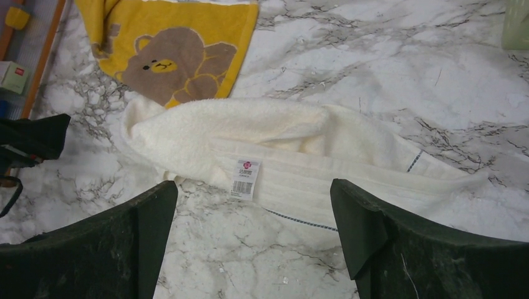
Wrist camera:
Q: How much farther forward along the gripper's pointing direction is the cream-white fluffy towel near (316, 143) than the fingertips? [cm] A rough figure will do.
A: 13 centimetres
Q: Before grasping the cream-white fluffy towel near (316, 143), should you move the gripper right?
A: Yes
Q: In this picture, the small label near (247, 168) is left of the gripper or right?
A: Left
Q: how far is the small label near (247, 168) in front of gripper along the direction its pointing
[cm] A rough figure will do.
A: 10 centimetres
